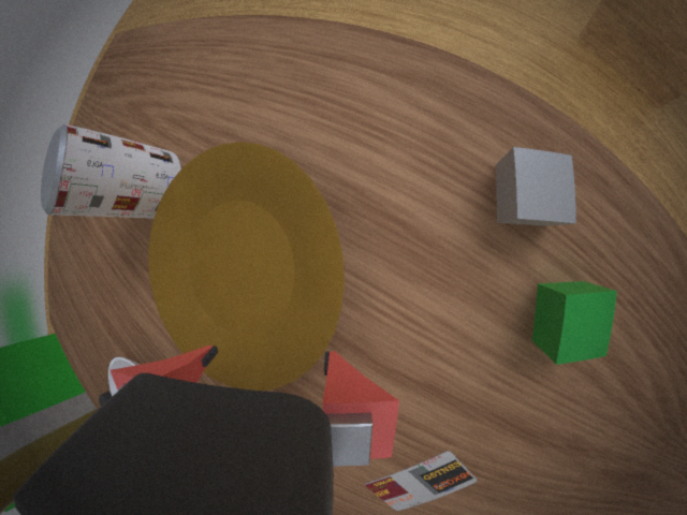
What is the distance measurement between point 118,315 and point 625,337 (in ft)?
1.73

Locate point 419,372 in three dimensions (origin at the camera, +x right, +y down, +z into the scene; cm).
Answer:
(5.0, 7.7, 16.4)

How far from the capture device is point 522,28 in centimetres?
75.2

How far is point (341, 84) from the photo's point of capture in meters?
0.16

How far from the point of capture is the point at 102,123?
263mm

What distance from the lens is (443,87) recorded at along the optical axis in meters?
0.15

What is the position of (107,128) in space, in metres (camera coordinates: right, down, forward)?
(-0.347, -0.190, 0.256)

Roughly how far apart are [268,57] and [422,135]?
14.8 centimetres

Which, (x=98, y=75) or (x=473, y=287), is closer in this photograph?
(x=473, y=287)

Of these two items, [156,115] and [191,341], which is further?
[156,115]

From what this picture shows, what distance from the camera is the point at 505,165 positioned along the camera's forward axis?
124mm

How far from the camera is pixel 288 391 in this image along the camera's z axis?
192 millimetres

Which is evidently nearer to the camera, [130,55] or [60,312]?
[130,55]

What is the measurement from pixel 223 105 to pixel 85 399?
4.527ft

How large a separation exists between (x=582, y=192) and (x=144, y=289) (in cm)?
39.7

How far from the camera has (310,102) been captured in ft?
0.56

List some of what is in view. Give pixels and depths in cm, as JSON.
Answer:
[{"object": "block", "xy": [536, 188], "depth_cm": 10.6}, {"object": "card", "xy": [422, 482], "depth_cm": 16.6}, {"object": "cube", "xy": [573, 320], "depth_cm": 10.1}, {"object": "can", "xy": [104, 175], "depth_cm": 12.9}, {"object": "plate", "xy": [247, 265], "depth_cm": 18.8}]

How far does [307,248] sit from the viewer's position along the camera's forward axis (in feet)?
0.55
